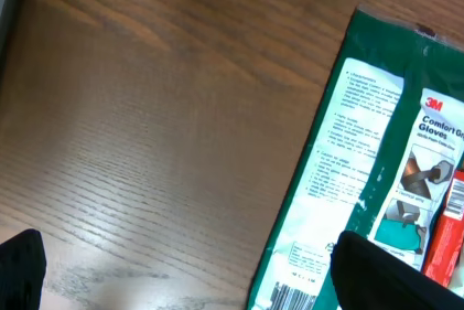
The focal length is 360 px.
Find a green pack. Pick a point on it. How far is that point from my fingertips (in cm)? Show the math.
Where the fingertips would meet: at (182, 250), depth ≈ 9.5 cm
Green pack: at (399, 116), depth ≈ 29.0 cm
Ahead = object depth - fingertip depth = 29.0 - 9.5 = 19.5 cm
Right of the fingertips ≈ 17.5 cm
Down from the fingertips ≈ -4.0 cm
Total distance = sqrt(ahead^2 + right^2 + down^2) = sqrt(19.5^2 + 17.5^2 + (-4.0)^2) = 26.5 cm
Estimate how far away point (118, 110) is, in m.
0.294
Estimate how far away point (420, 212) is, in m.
0.293
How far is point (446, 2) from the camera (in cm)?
29.7
